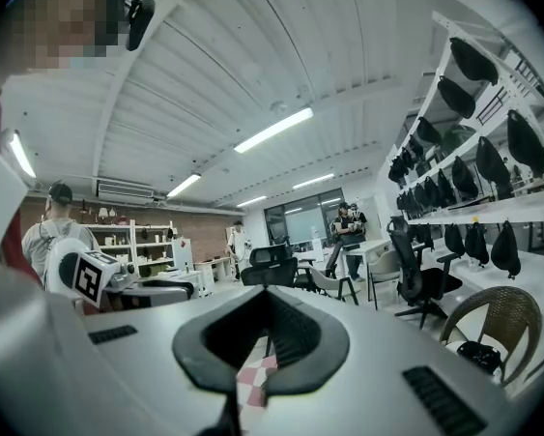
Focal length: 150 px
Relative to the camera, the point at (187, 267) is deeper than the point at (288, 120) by 66 cm.
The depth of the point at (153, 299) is 16 cm.
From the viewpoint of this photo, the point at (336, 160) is 336 cm away.
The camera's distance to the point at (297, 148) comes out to 284 cm.
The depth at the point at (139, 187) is 271 cm.
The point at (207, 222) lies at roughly 486 cm from the camera.
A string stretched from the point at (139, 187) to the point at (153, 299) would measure 402 cm.
